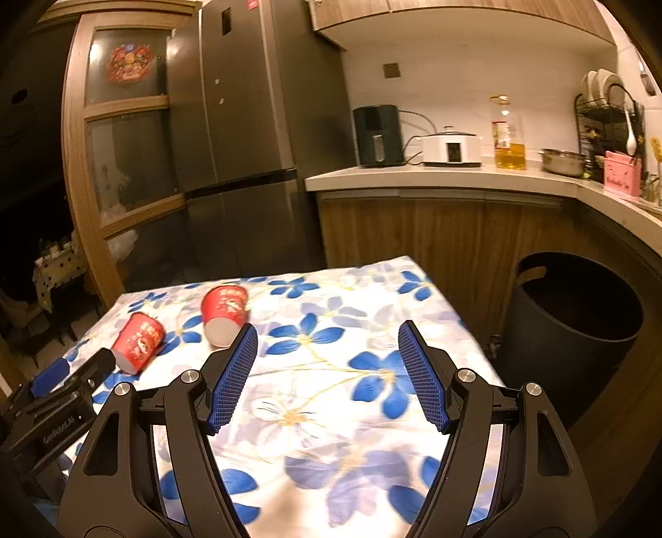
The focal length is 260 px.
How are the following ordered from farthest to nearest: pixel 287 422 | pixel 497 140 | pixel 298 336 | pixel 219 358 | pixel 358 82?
pixel 358 82 > pixel 497 140 > pixel 298 336 > pixel 287 422 > pixel 219 358

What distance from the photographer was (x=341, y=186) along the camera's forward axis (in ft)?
2.845

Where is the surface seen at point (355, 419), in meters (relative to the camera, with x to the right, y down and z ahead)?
(0.026, 0.145, 0.201)

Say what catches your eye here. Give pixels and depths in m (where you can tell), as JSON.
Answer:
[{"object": "dark round plastic bin", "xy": [574, 327]}, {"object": "tabletop", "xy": [331, 373], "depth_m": 0.256}]

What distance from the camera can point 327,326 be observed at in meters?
0.341

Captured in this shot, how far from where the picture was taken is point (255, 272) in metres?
1.090

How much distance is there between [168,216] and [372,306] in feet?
4.153

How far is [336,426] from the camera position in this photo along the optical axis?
194 mm

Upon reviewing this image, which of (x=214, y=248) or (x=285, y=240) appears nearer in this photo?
(x=285, y=240)

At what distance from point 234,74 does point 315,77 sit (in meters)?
0.367

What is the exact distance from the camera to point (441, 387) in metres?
0.071

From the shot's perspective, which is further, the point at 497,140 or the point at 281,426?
the point at 497,140

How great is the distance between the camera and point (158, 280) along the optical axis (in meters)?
1.164

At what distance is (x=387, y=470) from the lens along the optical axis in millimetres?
148

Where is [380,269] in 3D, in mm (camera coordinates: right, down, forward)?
(108, 12, 514)

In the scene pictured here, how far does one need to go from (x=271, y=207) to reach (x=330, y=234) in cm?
25.4

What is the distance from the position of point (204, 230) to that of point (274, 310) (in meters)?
0.975

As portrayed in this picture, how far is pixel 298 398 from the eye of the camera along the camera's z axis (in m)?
0.227
